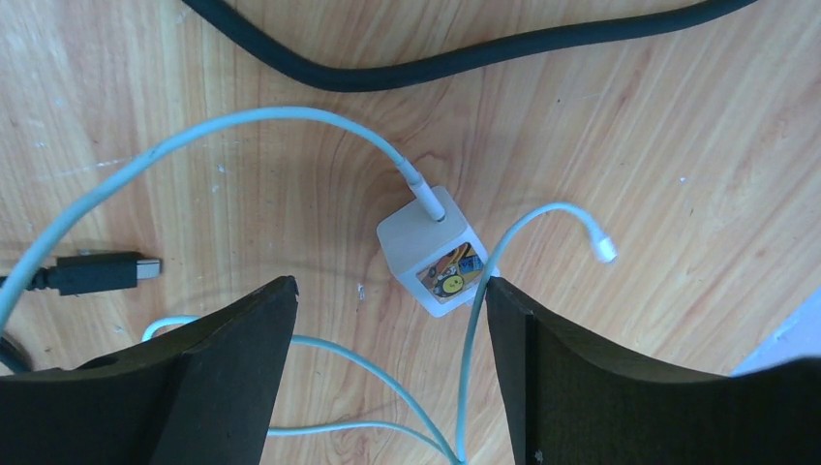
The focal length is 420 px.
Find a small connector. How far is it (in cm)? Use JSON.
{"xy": [104, 271], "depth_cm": 14.1}
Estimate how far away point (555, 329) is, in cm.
9.2
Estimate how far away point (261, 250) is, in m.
0.161
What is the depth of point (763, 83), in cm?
17.7
